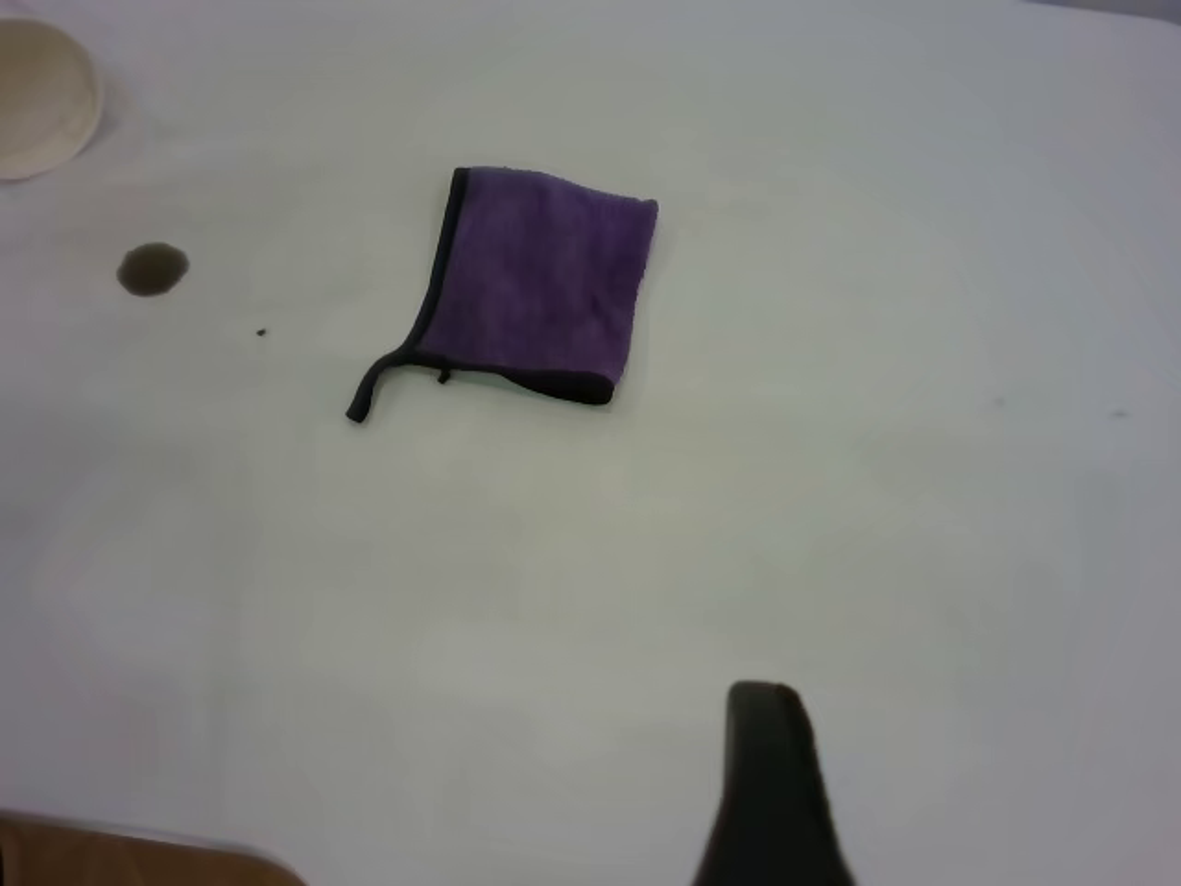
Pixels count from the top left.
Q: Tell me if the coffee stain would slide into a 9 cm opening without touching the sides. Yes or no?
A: Yes
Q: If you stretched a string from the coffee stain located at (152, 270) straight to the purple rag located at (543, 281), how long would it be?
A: 20 cm
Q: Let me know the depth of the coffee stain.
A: 59 cm
